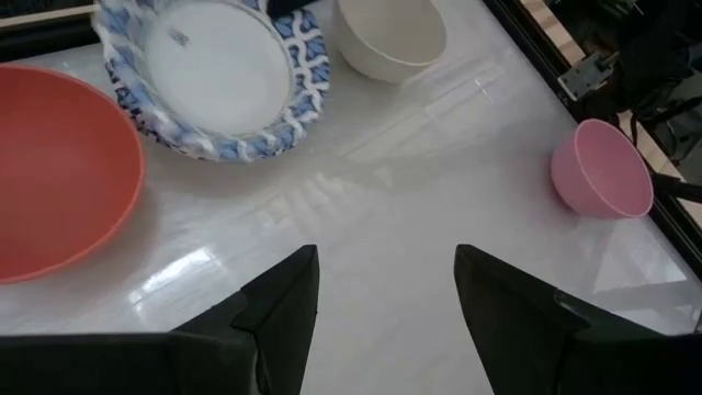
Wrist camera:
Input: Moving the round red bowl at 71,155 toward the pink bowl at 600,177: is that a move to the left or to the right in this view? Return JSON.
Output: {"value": "right"}
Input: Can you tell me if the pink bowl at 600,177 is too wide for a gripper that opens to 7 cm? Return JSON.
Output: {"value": true}
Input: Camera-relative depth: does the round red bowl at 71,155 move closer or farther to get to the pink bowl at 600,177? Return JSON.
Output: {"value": "farther"}
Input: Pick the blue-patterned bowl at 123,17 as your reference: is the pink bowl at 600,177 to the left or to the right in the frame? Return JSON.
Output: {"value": "right"}
